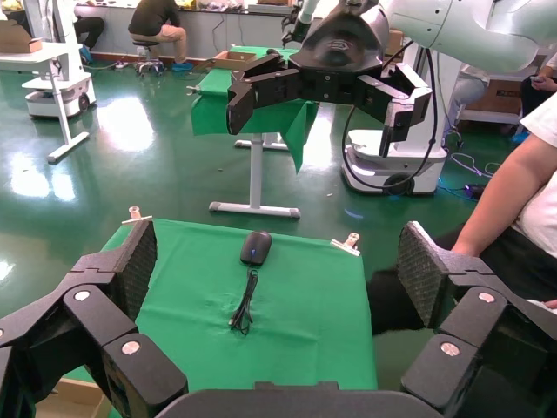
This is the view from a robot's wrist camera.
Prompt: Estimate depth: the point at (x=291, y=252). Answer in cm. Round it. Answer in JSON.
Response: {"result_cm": 89}

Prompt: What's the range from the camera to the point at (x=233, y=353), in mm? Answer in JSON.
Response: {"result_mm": 650}

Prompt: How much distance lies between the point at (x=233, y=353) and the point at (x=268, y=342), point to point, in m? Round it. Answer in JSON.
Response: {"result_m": 0.07}

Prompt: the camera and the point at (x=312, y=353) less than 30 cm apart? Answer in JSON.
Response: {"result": false}

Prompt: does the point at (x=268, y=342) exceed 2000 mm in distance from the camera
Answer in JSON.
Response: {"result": false}

